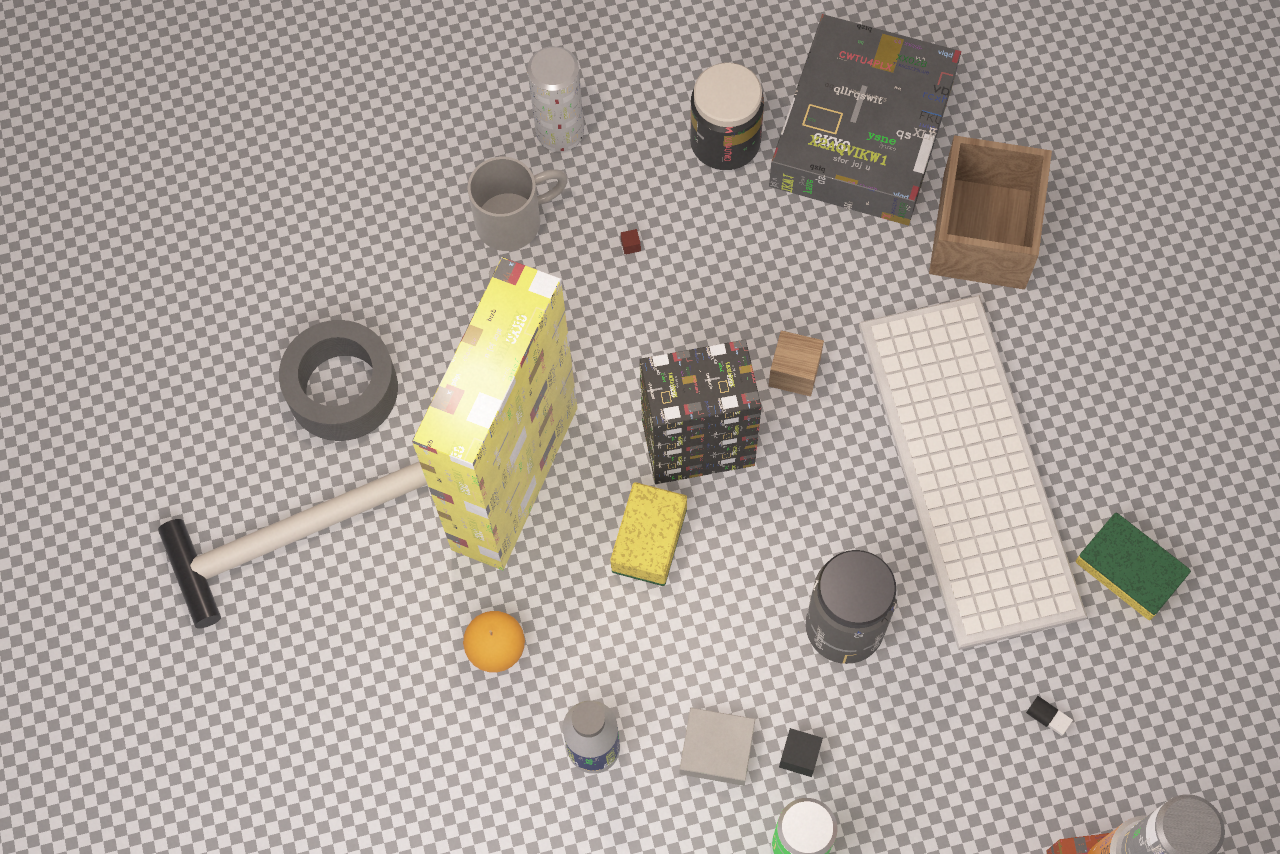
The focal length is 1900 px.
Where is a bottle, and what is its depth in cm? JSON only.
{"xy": [591, 736], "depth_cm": 171.9}
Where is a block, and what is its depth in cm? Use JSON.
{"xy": [630, 241], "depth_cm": 201.3}
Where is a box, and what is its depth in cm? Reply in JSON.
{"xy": [499, 413], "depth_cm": 163.9}
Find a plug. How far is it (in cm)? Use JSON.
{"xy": [1049, 716], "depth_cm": 182.5}
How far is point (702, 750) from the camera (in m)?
1.81
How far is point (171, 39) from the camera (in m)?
2.13
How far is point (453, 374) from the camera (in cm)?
164.5
